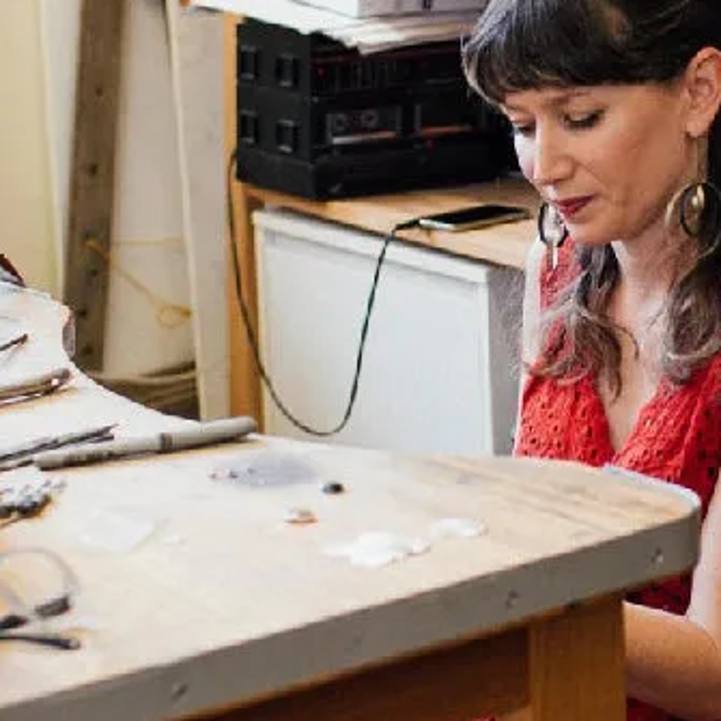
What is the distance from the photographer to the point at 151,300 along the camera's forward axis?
13.6 feet

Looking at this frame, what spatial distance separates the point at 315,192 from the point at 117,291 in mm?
695

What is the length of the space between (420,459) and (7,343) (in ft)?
2.39

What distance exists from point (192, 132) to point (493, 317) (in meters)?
0.91

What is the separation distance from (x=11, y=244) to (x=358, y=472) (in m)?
2.66

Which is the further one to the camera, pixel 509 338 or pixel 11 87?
pixel 11 87

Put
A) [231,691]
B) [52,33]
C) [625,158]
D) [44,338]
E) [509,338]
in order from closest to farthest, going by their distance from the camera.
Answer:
[231,691] → [625,158] → [44,338] → [509,338] → [52,33]

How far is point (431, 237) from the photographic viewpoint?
11.0 feet

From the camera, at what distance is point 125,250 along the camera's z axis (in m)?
4.10

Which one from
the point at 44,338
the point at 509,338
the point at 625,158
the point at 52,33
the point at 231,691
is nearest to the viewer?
the point at 231,691

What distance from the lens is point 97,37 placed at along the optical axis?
3.99 meters

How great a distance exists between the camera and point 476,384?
3356 millimetres

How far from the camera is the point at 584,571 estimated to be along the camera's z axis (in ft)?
4.35

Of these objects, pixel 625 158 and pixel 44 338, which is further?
pixel 44 338

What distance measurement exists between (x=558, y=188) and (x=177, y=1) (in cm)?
225

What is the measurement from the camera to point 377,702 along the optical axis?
1.31 metres

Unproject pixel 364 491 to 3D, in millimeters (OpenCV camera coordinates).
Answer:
(3, 74, 1434)

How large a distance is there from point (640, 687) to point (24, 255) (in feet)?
8.34

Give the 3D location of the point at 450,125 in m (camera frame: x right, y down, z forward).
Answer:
(0.13, -0.33, 3.57)

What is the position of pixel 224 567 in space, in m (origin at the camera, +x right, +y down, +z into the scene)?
(-0.07, 0.11, 1.33)

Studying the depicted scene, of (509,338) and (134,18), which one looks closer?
(509,338)

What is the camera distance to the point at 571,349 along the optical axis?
78.0 inches

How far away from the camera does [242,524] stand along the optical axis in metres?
1.40
